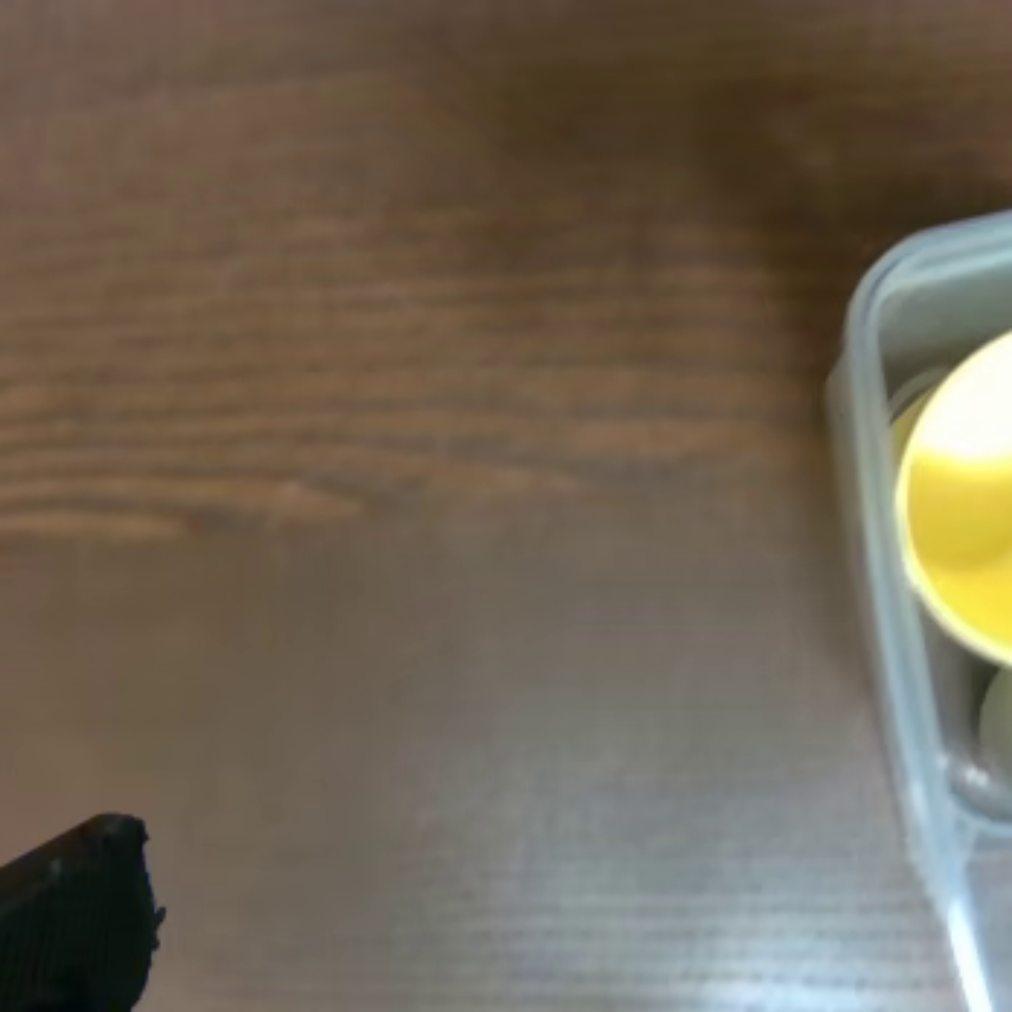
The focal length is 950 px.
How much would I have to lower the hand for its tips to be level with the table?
8.0 in
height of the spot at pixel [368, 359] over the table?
0.0 in
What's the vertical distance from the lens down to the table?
11.8 in
